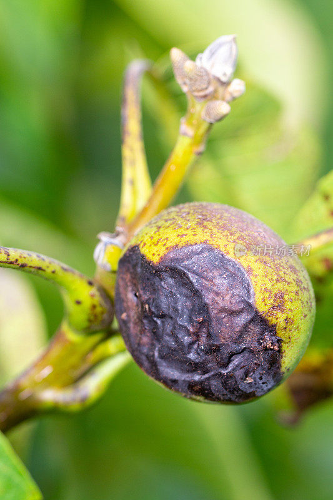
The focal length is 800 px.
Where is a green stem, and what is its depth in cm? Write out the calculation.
Pixel: (132, 147)
Edge pixels: (131, 219), (135, 60)
Size in pixels = sqrt((135 - 131)^2 + (219 - 60)^2) = 159 px
True size: about 3.8 cm
Depth = focal length * true size / size in pixels = 800 * 3.8 / 159 = 19.1 cm
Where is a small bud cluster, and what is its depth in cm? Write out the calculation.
Pixel: (210, 77)
Edge pixels: (205, 49), (220, 119)
Size in pixels = sqrt((220 - 205)^2 + (119 - 49)^2) = 72 px
True size: about 1.5 cm
Depth = focal length * true size / size in pixels = 800 * 1.5 / 72 = 16.7 cm
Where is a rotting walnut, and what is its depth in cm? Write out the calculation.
Pixel: (212, 304)
Edge pixels: (141, 229), (285, 377)
Size in pixels = sqrt((285 - 141)^2 + (377 - 229)^2) = 206 px
True size: about 4.1 cm
Depth = focal length * true size / size in pixels = 800 * 4.1 / 206 = 15.9 cm
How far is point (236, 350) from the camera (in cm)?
15.5
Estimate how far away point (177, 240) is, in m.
0.158
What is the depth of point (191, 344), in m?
0.157
